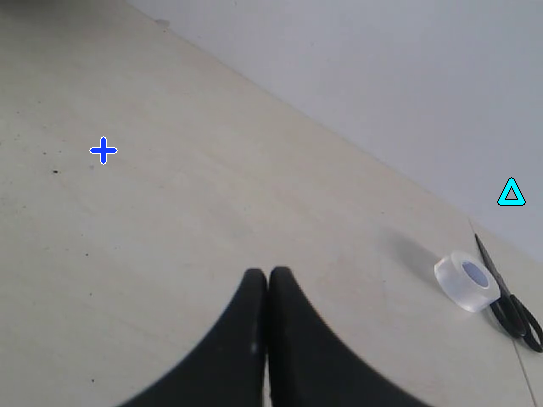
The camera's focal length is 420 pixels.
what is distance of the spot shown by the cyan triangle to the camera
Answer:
673 millimeters.
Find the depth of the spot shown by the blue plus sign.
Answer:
387 millimeters.
